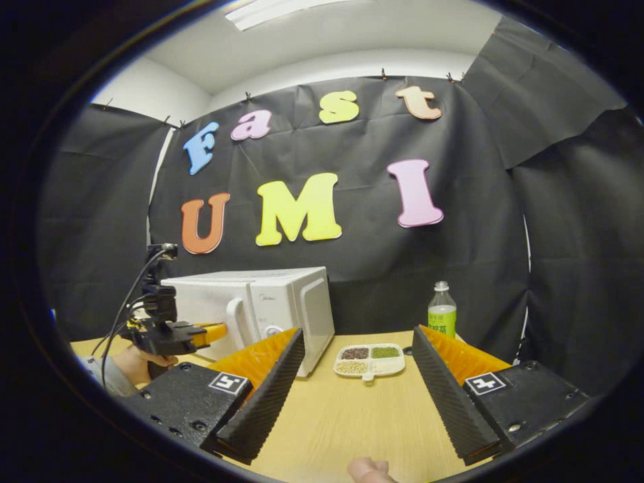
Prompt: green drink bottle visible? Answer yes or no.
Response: yes

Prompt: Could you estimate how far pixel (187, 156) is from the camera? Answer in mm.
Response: 960mm

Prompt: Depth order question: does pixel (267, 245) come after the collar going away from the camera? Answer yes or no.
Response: not in view

